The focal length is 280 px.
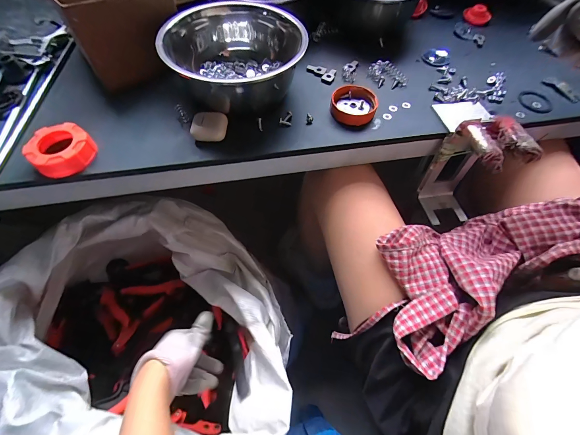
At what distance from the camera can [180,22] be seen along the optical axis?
13.43 inches

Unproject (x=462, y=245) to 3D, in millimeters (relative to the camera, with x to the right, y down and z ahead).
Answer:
(235, 39, 376)

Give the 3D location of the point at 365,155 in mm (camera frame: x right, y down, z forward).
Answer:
(109, -89, 399)

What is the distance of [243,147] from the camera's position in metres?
0.363

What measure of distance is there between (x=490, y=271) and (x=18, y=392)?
59.8 centimetres

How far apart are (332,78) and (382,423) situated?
0.486 meters

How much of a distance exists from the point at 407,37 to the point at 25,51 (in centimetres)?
62.2

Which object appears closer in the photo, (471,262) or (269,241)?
(471,262)

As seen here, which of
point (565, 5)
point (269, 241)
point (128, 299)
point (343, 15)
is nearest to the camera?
point (565, 5)

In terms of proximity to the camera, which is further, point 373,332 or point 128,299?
point 128,299

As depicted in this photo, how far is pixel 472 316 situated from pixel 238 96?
1.280ft

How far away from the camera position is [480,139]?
0.335m

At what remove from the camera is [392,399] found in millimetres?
337

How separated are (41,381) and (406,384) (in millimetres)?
484

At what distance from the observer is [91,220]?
40.4 centimetres

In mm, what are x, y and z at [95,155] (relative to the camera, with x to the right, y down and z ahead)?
(-243, -78, 345)

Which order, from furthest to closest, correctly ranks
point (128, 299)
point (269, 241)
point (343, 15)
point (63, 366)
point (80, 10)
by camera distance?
1. point (269, 241)
2. point (128, 299)
3. point (343, 15)
4. point (63, 366)
5. point (80, 10)

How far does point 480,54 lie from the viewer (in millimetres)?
489

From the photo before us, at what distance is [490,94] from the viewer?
0.425 m

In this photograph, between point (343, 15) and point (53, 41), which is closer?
point (53, 41)

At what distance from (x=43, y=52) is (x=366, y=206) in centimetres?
53.6

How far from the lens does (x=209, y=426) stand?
0.462 m

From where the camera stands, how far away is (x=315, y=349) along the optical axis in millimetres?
799
